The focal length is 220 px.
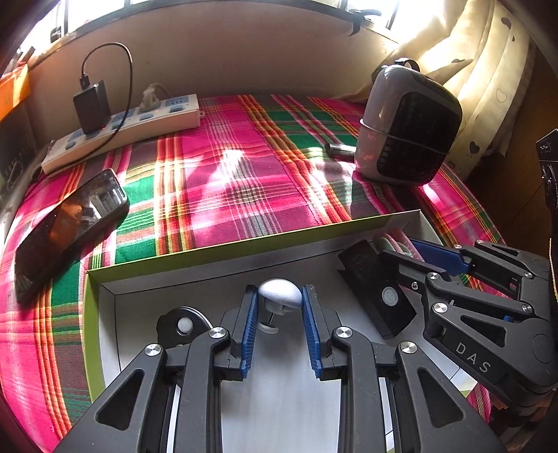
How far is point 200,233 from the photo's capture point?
15.0 centimetres

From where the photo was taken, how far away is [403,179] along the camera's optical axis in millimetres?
206

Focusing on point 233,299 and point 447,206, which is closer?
point 233,299

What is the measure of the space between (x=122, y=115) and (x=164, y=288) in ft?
0.881

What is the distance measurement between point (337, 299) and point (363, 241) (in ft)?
0.139

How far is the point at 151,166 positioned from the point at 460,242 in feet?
1.198

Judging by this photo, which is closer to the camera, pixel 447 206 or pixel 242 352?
pixel 242 352

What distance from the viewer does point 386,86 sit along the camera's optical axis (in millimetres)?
138

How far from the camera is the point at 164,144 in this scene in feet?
0.686

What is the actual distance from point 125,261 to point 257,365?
0.379 feet

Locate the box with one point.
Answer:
(91,324)

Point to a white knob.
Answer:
(279, 292)

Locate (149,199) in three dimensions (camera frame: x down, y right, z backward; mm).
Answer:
(-32, -112, -160)

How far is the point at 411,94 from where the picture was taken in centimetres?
13.0

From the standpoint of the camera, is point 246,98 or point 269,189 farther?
point 246,98

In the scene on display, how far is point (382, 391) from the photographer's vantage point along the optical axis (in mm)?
103

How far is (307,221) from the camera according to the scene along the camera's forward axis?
0.560 ft

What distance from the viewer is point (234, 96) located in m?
0.316

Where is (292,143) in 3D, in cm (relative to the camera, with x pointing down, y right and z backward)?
(-11.2, 1.6, -24.0)
